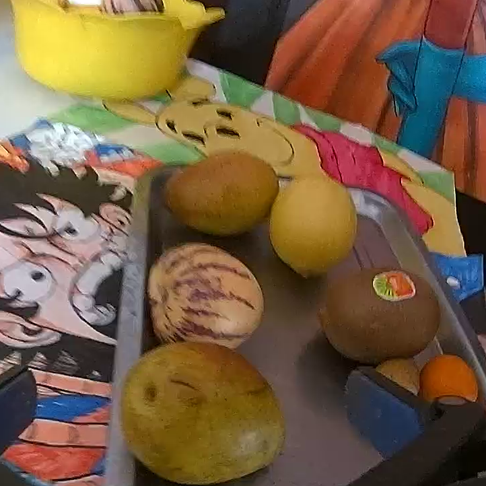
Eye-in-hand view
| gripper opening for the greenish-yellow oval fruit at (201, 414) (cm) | 5.6 |
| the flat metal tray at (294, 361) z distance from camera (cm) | 25.0 |
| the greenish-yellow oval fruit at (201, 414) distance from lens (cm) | 15.2 |
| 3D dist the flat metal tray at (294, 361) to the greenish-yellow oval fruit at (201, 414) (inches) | 4.3 |
